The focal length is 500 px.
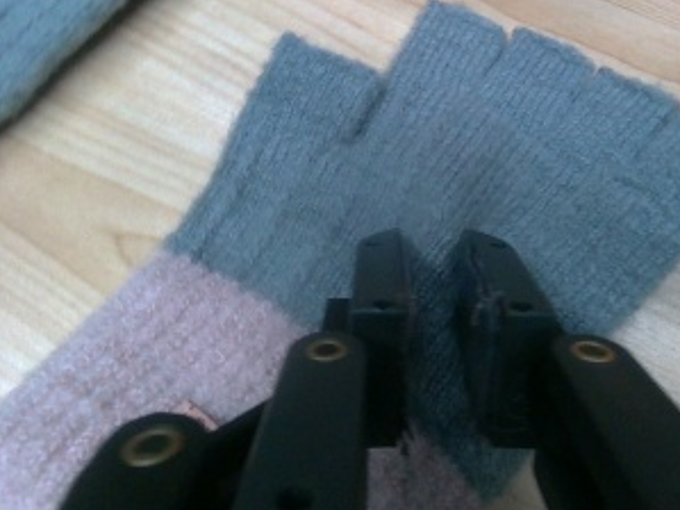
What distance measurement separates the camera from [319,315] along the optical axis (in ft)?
0.320

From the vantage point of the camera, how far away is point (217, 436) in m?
0.063

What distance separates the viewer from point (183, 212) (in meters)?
0.128

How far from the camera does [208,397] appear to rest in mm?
97

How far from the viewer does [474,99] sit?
0.114 metres

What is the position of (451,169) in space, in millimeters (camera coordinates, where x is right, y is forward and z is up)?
(25, 106, 19)

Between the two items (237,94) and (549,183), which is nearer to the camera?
(549,183)

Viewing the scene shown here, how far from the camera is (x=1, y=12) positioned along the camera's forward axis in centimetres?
13.8

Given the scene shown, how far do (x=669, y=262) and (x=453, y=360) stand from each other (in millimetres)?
62

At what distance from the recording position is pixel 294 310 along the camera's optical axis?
0.324 feet

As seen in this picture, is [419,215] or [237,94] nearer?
[419,215]

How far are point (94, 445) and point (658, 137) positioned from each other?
141mm

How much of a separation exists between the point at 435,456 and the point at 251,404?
0.035 meters

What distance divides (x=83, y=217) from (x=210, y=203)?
0.107ft

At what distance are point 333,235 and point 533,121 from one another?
0.053m

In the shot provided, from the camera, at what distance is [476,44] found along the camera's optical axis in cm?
12.1

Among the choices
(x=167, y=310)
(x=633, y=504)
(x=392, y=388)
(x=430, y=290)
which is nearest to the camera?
(x=633, y=504)

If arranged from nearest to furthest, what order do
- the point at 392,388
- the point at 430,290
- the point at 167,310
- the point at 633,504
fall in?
1. the point at 633,504
2. the point at 392,388
3. the point at 430,290
4. the point at 167,310

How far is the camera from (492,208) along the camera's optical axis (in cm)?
10.2

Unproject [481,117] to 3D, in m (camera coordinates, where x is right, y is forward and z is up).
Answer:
(0.033, 0.111, 0.032)

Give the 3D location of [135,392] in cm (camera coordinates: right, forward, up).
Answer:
(-4.5, 11.3, -3.0)

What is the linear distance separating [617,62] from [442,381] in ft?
0.352
